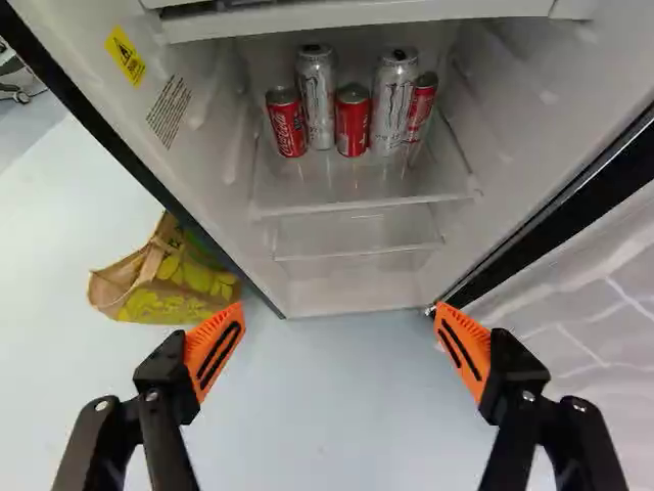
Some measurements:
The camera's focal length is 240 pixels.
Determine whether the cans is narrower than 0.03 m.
No.

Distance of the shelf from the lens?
0.591 m.

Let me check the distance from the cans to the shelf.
0.193 m.

